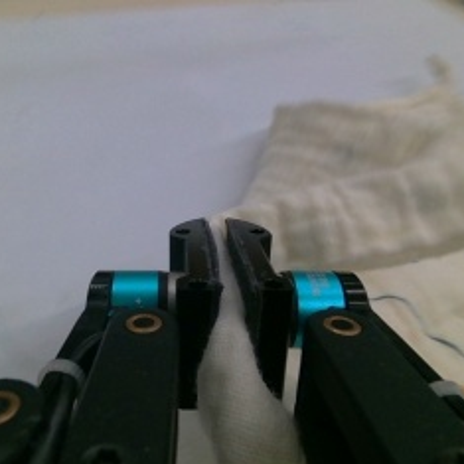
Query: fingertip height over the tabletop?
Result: 5.0 cm
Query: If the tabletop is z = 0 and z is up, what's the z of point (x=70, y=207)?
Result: 0.0 cm
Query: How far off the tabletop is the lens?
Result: 14.0 cm
